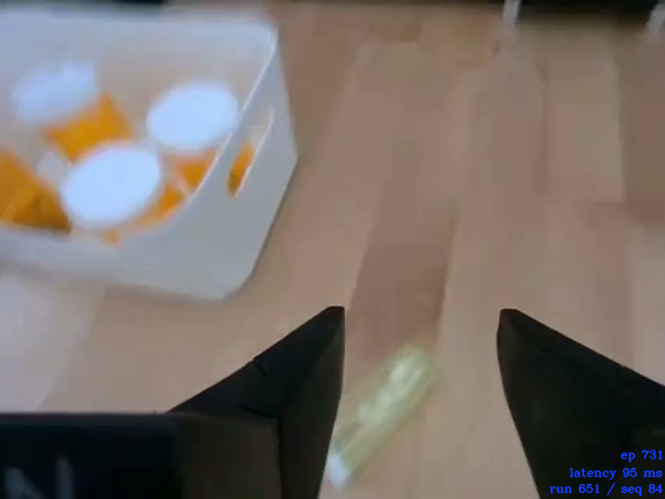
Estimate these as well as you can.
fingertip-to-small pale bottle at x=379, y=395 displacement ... left by 0.5 inches, down by 3.1 inches, forward by 3.1 inches
